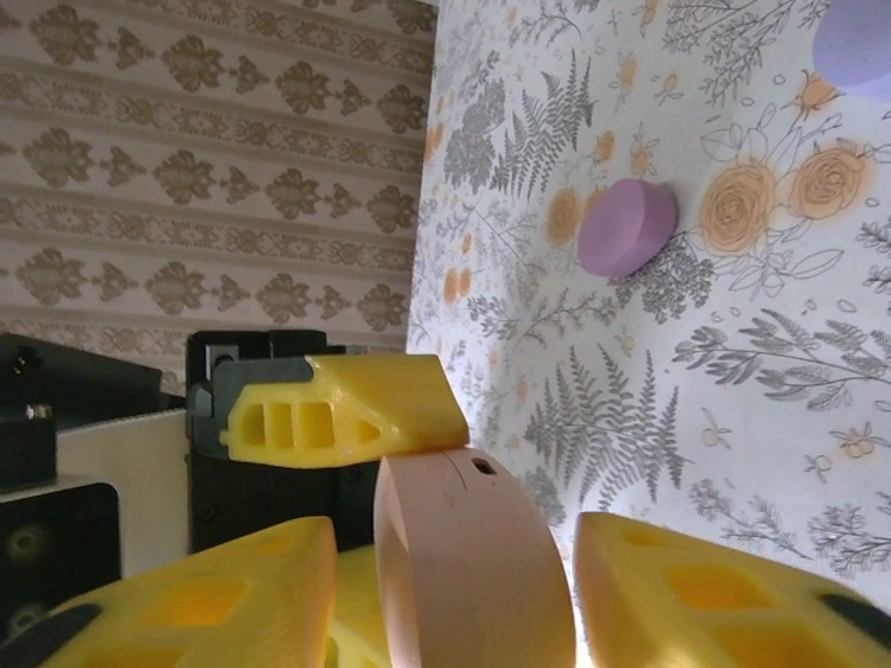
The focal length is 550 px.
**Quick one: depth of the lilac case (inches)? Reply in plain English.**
From the lens, the lilac case is about 11 inches away.

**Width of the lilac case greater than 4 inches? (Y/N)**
N

